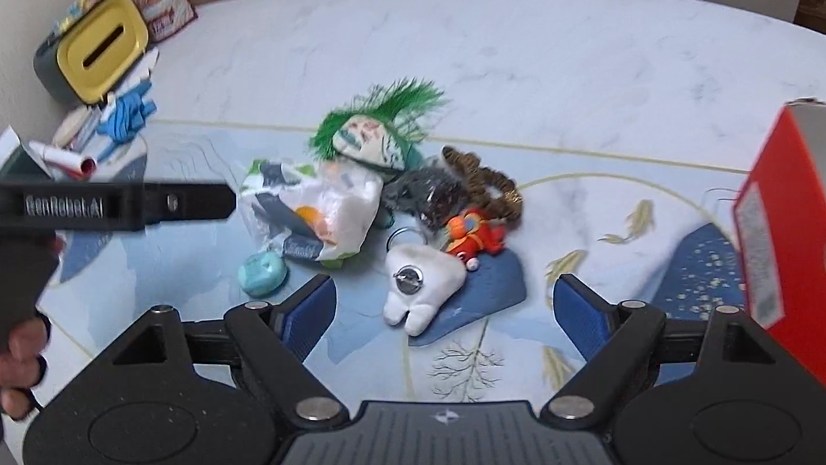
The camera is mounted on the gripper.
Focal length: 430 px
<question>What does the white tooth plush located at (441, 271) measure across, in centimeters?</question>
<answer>4.1 centimeters</answer>
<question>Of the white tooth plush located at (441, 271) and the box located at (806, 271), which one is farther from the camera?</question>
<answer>the white tooth plush</answer>
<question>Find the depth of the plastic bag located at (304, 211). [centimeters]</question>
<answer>26.3 centimeters</answer>
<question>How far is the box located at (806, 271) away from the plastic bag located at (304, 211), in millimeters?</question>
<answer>299 millimeters</answer>
